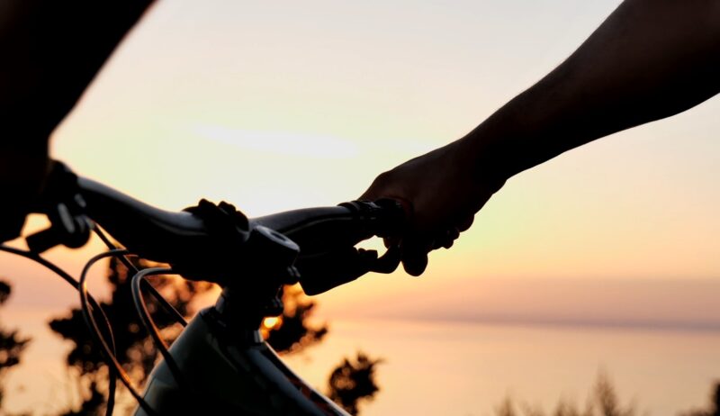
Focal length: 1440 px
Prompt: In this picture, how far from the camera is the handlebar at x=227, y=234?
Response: 120 centimetres

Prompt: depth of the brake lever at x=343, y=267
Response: 144 centimetres

